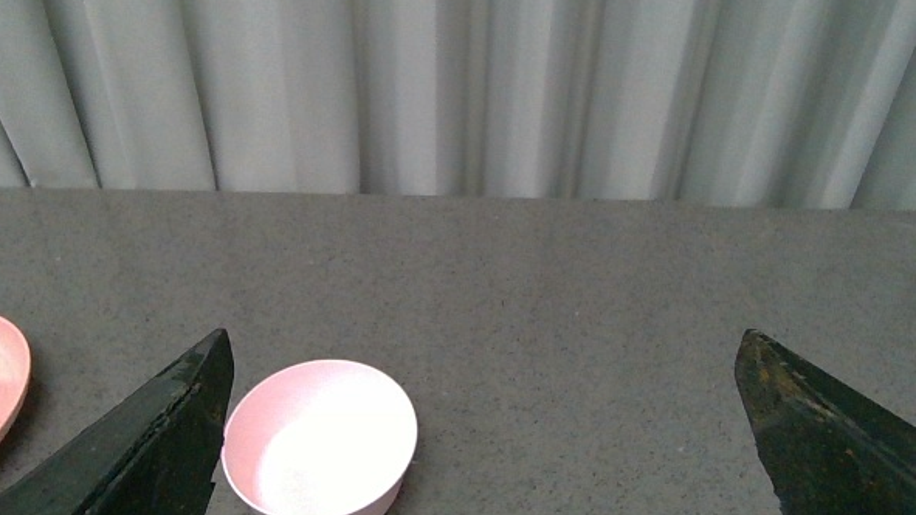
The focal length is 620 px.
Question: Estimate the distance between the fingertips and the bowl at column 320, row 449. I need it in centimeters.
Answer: 37.0 cm.

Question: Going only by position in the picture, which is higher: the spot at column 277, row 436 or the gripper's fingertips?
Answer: The gripper's fingertips.

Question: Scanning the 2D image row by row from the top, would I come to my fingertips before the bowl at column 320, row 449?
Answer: Yes.

